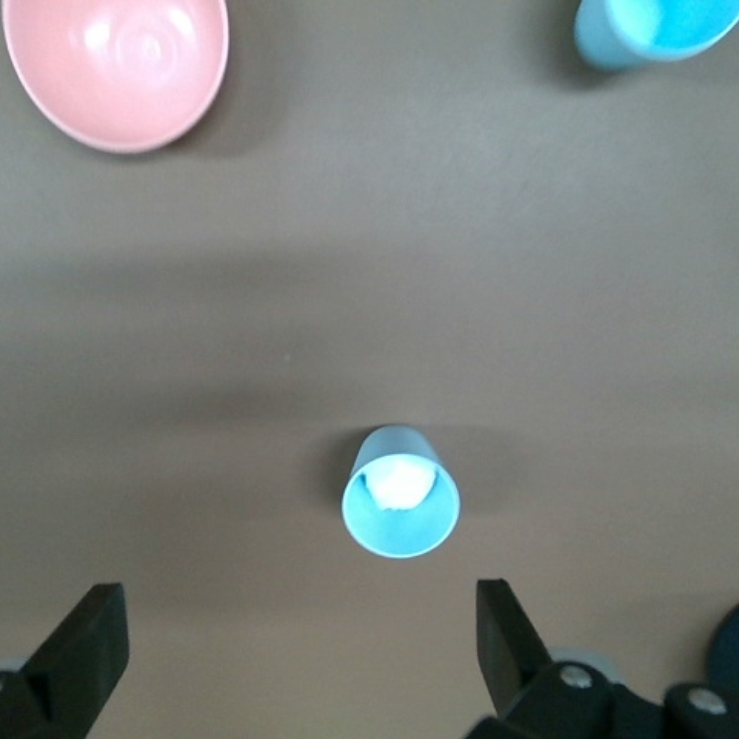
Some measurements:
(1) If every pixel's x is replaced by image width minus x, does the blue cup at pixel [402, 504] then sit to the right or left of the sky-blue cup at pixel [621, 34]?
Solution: right
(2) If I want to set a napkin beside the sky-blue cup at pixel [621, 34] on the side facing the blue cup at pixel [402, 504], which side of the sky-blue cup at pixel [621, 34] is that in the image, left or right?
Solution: left
